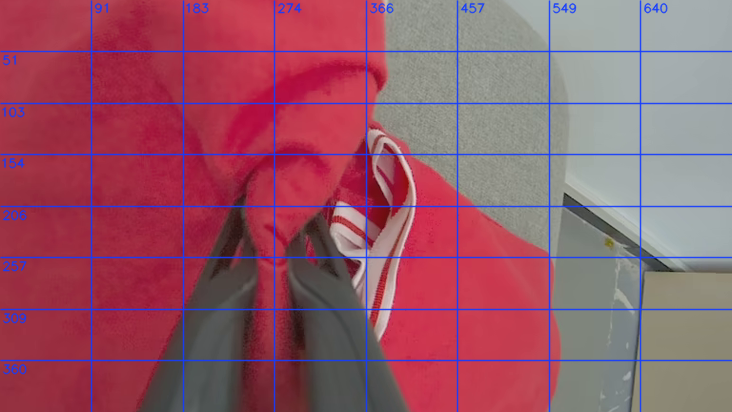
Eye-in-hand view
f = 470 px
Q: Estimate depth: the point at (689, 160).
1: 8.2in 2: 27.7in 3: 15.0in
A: 2
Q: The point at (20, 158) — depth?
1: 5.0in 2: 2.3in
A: 1
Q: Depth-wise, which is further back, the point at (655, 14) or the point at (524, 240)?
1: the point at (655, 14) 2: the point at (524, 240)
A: 1
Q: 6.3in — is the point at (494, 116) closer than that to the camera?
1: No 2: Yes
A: 1
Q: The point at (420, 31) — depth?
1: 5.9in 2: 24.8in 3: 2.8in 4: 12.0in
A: 4
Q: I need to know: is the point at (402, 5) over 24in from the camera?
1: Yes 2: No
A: 2
